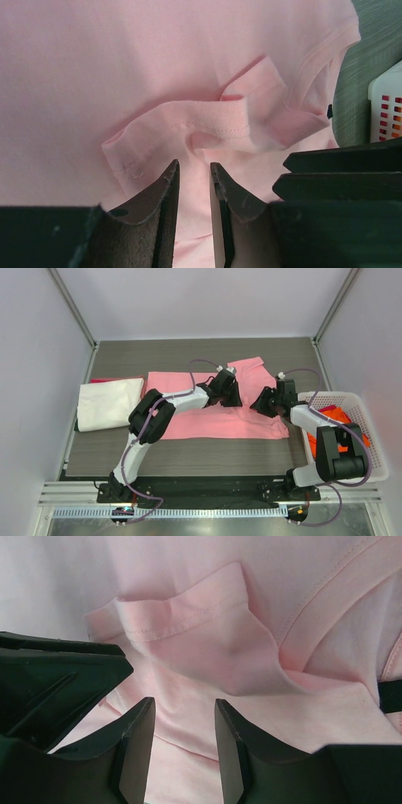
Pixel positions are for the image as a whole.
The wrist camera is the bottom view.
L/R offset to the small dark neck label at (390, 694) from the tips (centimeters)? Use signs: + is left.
-9.7

